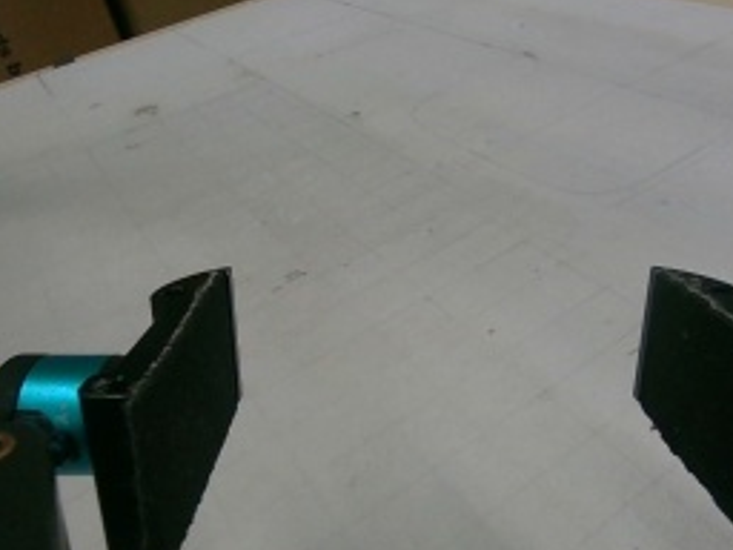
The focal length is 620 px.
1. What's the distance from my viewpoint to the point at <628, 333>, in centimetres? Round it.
20
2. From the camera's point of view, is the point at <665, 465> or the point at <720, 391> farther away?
point at <665, 465>
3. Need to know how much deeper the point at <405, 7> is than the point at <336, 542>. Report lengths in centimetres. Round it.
35
